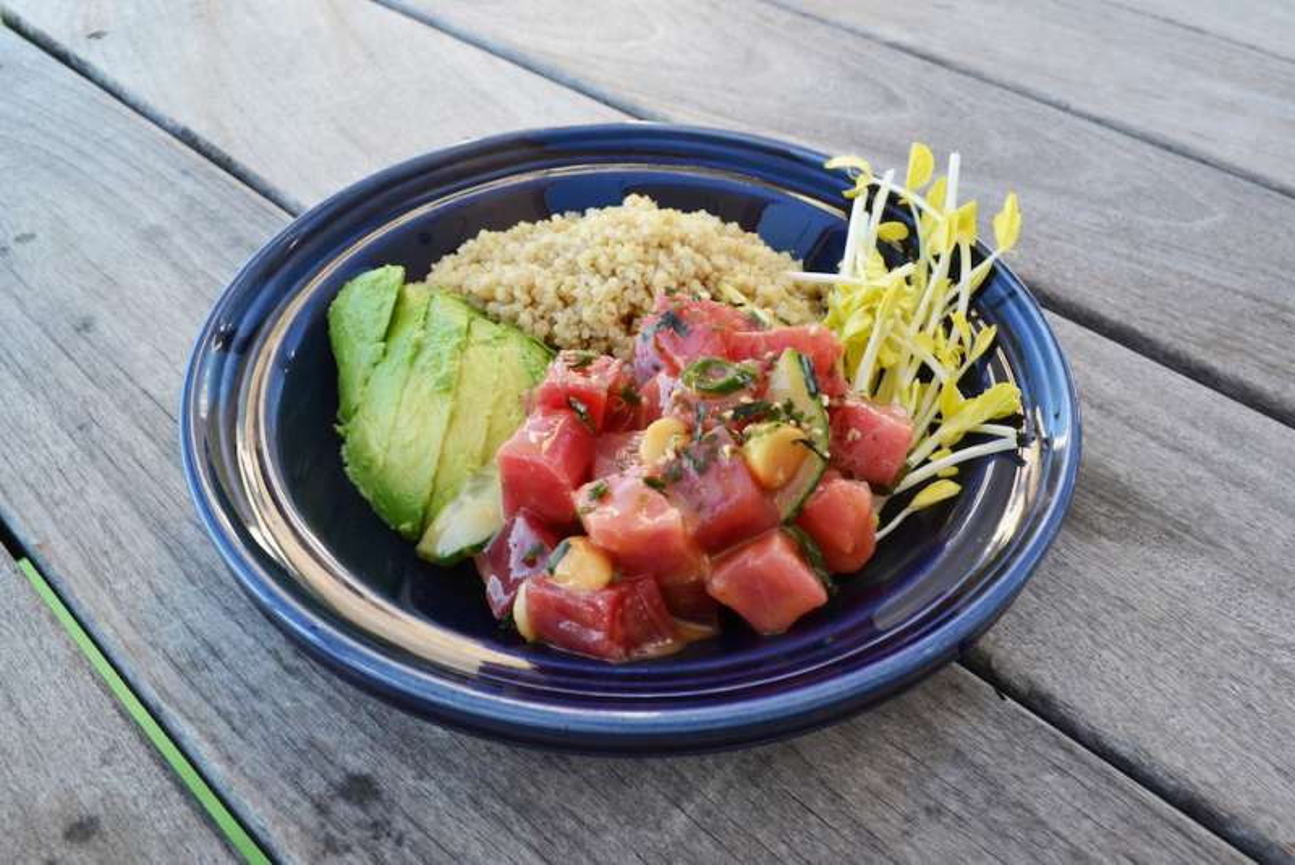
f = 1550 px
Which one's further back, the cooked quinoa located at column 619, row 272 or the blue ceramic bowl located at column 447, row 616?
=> the cooked quinoa
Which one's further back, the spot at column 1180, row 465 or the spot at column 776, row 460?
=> the spot at column 1180, row 465
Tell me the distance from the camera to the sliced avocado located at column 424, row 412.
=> 48.4 centimetres
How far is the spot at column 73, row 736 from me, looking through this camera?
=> 42.5 centimetres
